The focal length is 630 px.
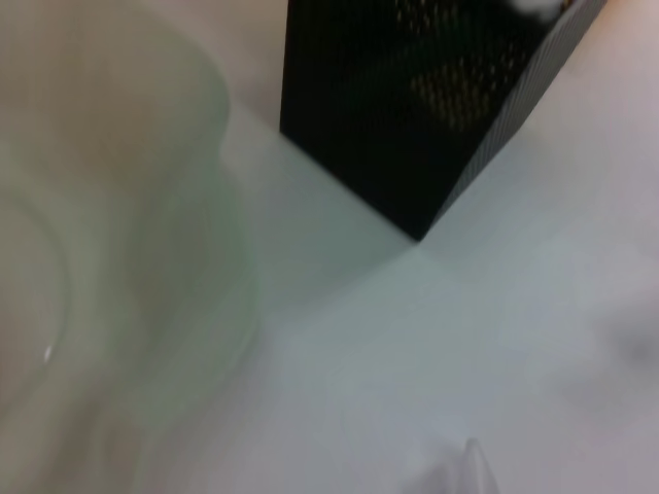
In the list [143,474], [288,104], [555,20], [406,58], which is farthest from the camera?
[288,104]

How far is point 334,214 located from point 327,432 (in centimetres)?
8.4

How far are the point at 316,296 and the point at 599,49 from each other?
0.601ft

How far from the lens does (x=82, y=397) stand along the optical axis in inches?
8.24

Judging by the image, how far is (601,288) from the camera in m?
0.25

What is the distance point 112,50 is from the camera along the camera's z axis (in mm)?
231

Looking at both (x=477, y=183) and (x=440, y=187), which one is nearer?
(x=440, y=187)

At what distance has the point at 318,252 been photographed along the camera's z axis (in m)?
0.24

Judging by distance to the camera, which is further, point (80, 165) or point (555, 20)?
point (80, 165)

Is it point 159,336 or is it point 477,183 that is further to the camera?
point 477,183

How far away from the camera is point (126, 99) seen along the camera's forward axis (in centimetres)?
23.2

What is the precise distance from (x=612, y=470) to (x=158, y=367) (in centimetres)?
16.0

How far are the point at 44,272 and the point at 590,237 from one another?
0.687ft

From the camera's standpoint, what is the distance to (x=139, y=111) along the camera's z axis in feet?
0.76

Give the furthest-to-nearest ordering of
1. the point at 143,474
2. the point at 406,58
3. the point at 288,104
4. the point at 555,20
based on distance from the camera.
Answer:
the point at 288,104 → the point at 143,474 → the point at 406,58 → the point at 555,20

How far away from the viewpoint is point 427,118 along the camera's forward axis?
7.35 inches

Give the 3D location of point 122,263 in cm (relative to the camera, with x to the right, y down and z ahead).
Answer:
(-7.2, 0.5, 22.6)

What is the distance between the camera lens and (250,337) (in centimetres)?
22.6

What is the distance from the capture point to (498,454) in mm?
218

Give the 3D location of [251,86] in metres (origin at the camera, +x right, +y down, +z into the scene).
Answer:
(-0.030, -0.070, 0.269)

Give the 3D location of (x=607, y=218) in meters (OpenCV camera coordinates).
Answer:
(0.117, -0.013, 0.260)

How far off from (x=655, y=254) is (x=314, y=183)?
14.0 cm

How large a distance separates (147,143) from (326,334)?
0.315 feet
